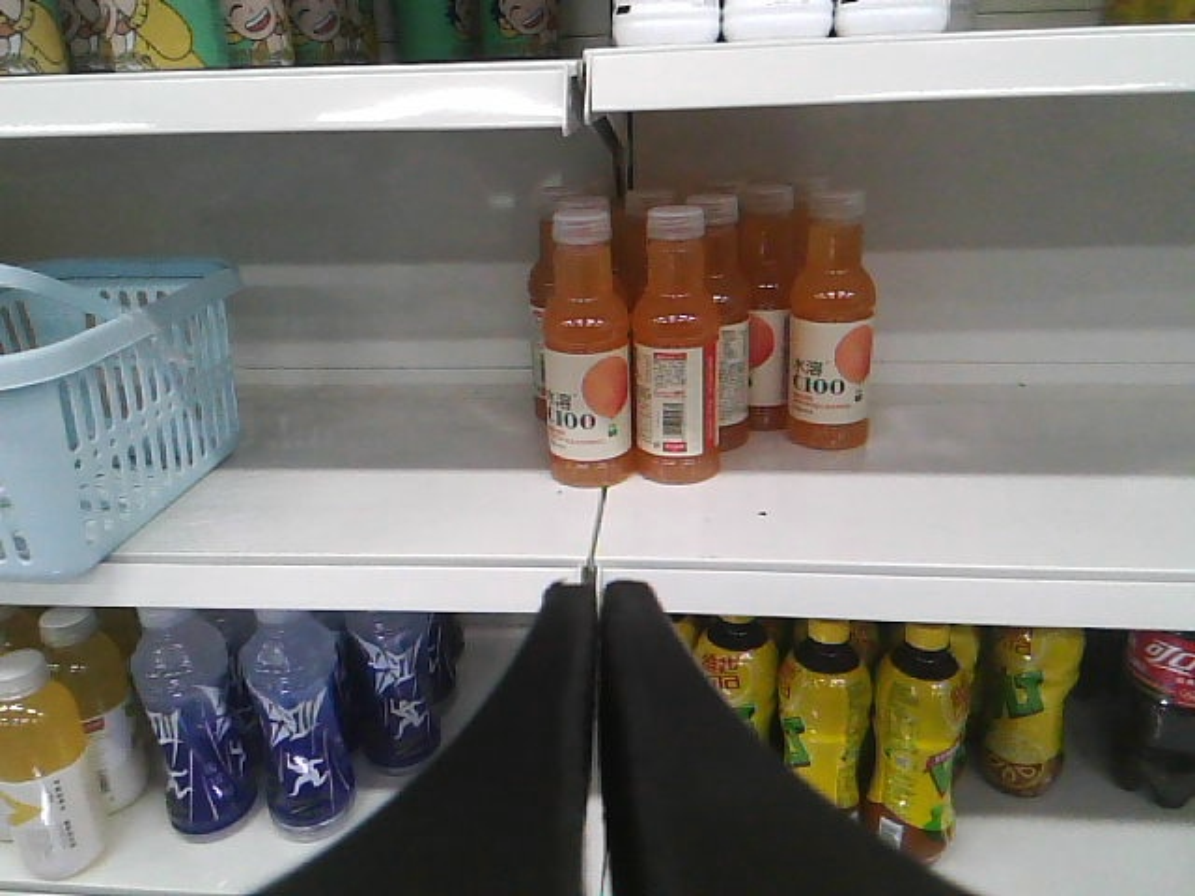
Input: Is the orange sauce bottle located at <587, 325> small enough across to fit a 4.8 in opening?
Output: yes
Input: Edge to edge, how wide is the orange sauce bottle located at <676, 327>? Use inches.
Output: about 2.2 in
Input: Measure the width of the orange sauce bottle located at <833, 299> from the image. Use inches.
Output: about 2.3 in
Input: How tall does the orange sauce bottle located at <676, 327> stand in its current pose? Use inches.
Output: about 7.5 in
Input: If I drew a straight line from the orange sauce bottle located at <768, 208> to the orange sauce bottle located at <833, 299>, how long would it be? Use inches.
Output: about 3.5 in
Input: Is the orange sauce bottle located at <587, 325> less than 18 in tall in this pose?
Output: yes
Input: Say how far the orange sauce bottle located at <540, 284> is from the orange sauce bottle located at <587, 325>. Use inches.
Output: about 5.1 in
